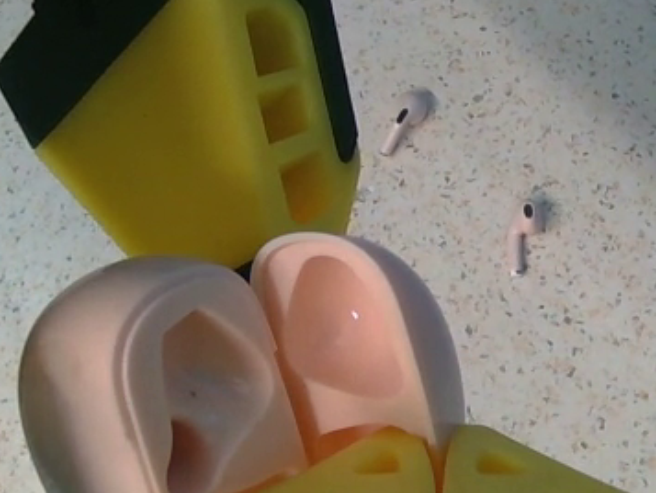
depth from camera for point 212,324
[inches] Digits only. 3.3
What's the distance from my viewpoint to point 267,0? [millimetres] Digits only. 108
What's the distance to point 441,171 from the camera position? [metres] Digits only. 0.325
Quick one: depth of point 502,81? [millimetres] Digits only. 329
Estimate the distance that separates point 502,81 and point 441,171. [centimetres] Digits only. 5.3
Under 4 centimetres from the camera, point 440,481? no
